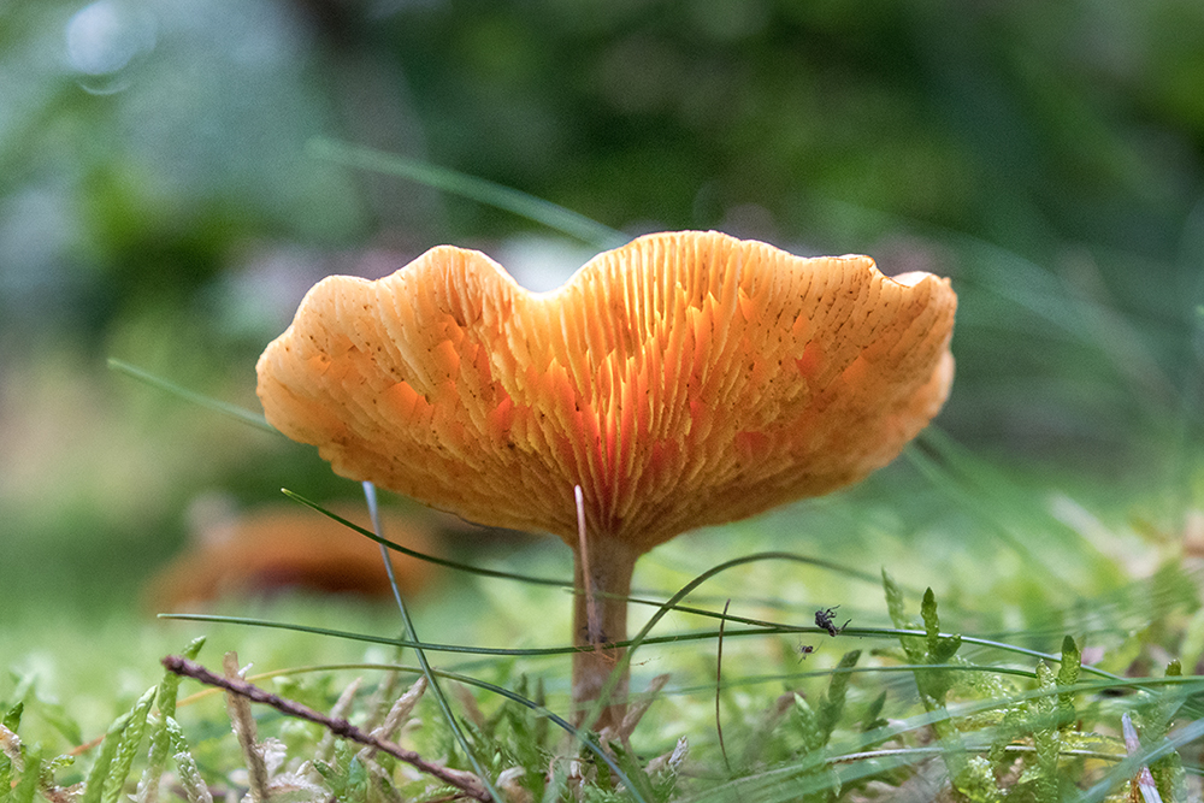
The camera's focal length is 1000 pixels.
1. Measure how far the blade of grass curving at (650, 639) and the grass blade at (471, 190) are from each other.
61 mm
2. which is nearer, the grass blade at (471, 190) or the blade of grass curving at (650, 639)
the blade of grass curving
